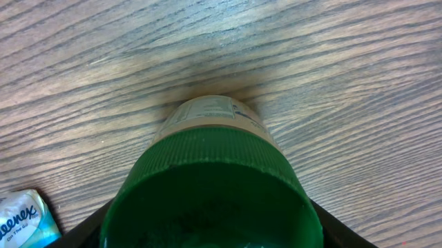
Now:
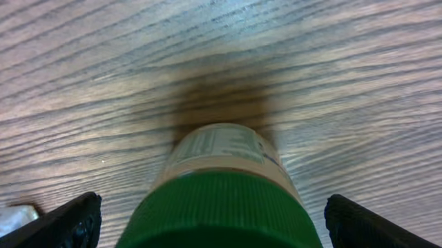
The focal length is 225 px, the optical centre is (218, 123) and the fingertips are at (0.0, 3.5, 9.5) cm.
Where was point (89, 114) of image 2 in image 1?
[87, 96]
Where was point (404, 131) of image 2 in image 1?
[374, 96]
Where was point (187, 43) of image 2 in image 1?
[175, 25]
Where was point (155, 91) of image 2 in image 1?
[148, 71]
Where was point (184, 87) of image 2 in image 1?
[175, 65]
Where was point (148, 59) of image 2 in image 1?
[141, 41]
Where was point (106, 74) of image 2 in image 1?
[101, 57]
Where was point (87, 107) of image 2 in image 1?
[85, 90]
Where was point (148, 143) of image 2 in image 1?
[144, 121]
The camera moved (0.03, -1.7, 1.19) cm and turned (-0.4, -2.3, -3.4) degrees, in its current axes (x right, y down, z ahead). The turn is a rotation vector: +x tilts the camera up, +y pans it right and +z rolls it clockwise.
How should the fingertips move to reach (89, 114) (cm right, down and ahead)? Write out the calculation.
In image 1: (87, 96)
Lens distortion: small
With the camera's turn undone = (87, 96) rotated by (0.4, 2.3, 3.4) degrees = (101, 88)
Disparity in y = 88 − 114 = -26 px
Pixels from centre = 88 − 123 = -35 px
Depth = (focal length × move down − pixels from centre × move ahead) / disparity = (225 × (-1.7) − (-35) × 1.19) / (-26) = (-382.5 − (-41.65)) / (-26) = -340.85 / (-26) = 13.1 cm
Right of the camera = (x − centre x) × depth / focal length = (89 − 218) × 13.1 / 225 = -7.5 cm
Down from the camera = (y − centre y) × depth / focal length = (114 − 123) × 13.1 / 225 = -0.5 cm
Offset = (right, down, depth) − fingertips = (-7.5, -0.5, 13.1) − (0.0, 3.5, 9.5) = (-7.5, -4.0, 3.6) cm
Would closing now pinch that exact spot? no
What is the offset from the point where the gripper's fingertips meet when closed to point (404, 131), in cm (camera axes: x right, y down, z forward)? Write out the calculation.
In image 1: (374, 96)
Lens distortion: small
With the camera's turn undone = (374, 96) rotated by (0.4, 2.3, 3.4) degrees = (389, 103)
Disparity in y = 103 − 131 = -28 px
Pixels from centre = 103 − 123 = -20 px
Depth = (focal length × move down − pixels from centre × move ahead) / disparity = (225 × (-1.7) − (-20) × 1.19) / (-28) = (-382.5 − (-23.8)) / (-28) = -358.7 / (-28) = 12.8 cm
Right of the camera = (x − centre x) × depth / focal length = (404 − 218) × 12.8 / 225 = 10.6 cm
Down from the camera = (y − centre y) × depth / focal length = (131 − 123) × 12.8 / 225 = 0.5 cm
Offset = (right, down, depth) − fingertips = (10.6, 0.5, 12.8) − (0.0, 3.5, 9.5) = (10.6, -3.0, 3.3) cm
Would closing now pinch that exact spot? no
